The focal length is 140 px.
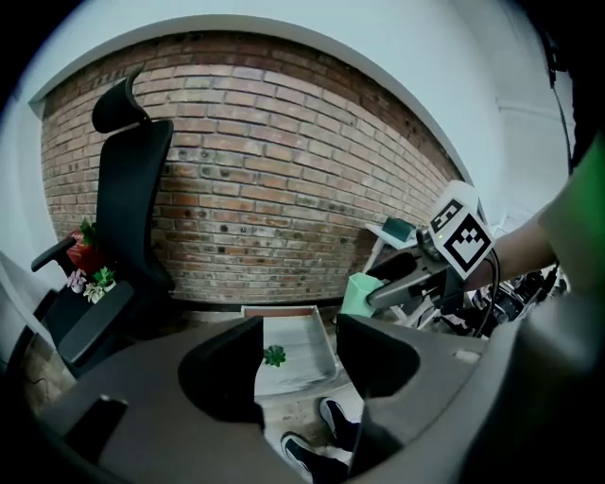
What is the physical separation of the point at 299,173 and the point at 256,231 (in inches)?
12.89

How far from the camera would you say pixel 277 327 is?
54.8cm

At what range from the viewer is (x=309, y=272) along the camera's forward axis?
0.895 metres

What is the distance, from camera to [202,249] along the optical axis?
0.623 metres

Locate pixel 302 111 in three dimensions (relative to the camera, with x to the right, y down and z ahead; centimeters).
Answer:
(0.3, -53.3, 45.1)

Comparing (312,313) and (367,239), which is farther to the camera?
(367,239)

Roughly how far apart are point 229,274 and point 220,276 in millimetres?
51

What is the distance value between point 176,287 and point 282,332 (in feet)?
2.284

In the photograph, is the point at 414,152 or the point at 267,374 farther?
the point at 414,152

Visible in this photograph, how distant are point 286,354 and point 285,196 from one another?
25.41 inches

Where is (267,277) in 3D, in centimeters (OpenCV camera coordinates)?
(-20.7, 19.7, 82.0)

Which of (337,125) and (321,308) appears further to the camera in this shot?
(321,308)

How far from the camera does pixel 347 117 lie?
1.638 feet

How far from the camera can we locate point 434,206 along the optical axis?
0.951 metres

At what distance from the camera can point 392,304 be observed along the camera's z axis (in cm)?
17.5

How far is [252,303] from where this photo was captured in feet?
2.974

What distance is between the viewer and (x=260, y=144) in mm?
482
